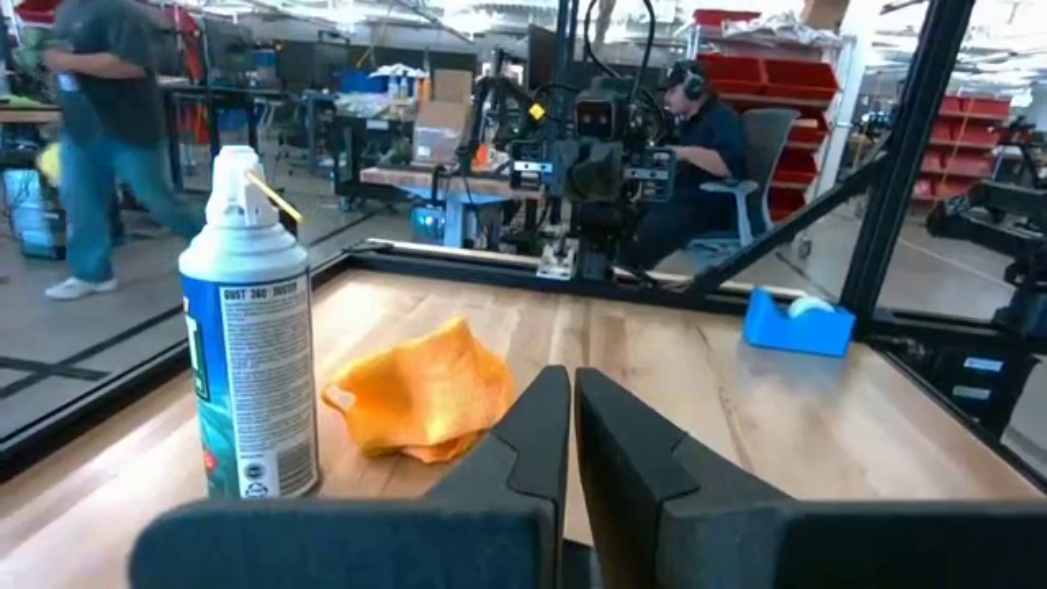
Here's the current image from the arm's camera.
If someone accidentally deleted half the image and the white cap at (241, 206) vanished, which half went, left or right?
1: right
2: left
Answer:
2
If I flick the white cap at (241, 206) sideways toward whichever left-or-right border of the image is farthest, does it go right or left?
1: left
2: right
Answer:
2
